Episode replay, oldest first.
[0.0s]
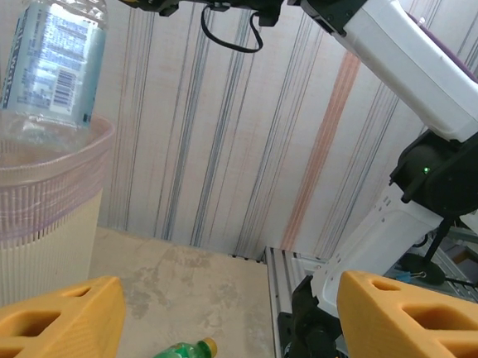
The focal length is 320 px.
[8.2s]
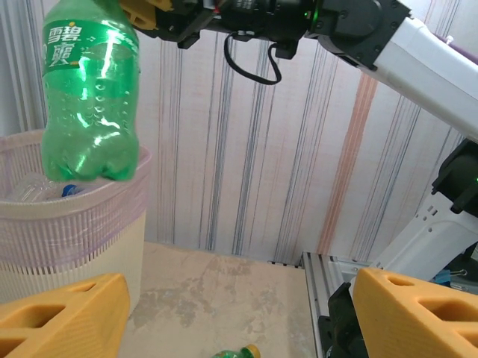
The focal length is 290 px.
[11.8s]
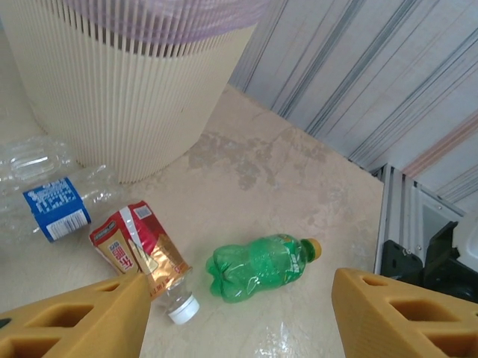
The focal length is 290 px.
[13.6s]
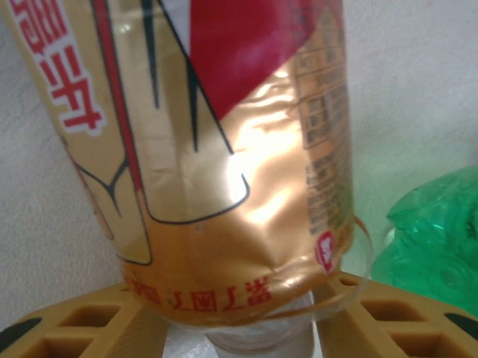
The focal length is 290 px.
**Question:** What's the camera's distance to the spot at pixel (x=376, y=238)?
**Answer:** About 0.117 m.

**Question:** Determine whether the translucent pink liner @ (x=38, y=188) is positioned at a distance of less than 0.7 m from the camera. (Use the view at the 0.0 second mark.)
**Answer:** yep

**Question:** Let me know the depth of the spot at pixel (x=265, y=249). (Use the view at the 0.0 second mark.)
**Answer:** It's roughly 0.820 m from the lens.

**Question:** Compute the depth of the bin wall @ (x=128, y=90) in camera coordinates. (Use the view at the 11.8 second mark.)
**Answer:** Looks like 0.253 m.

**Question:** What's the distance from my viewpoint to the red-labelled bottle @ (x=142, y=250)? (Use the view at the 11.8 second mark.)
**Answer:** That's 0.276 m.

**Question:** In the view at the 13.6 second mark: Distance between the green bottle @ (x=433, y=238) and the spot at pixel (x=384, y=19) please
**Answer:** Roughly 0.089 m.

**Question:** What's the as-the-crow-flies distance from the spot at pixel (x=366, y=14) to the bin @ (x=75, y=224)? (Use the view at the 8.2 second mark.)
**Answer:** About 0.368 m apart.

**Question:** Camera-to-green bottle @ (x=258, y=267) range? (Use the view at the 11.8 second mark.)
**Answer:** Roughly 0.314 m.

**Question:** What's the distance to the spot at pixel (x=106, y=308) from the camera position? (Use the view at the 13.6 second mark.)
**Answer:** Its depth is about 0.071 m.

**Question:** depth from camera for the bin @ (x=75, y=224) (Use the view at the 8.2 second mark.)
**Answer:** 0.331 m or so.

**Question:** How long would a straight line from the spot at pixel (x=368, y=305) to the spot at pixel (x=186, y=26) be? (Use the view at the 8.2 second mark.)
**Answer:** It's about 0.245 m.

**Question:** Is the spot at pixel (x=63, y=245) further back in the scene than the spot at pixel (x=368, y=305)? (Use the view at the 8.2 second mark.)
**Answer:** yep

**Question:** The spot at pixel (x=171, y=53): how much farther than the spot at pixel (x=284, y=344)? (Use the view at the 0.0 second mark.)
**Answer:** It's 0.088 m deeper.

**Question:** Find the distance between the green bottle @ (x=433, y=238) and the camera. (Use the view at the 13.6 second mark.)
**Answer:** Roughly 0.080 m from the viewpoint.

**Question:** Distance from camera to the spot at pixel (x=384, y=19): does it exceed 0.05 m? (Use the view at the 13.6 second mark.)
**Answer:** yep

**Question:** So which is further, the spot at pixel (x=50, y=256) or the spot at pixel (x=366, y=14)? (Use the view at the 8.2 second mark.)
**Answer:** The spot at pixel (x=50, y=256) sits farther back.

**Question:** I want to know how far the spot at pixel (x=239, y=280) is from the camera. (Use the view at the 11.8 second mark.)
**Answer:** It's 0.303 m away.

